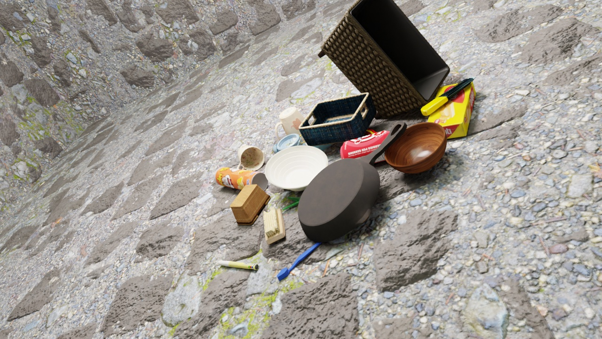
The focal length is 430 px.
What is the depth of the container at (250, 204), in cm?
121.5
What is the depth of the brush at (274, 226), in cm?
110.2
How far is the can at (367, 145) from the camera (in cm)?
112.1
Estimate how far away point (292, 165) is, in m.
1.165
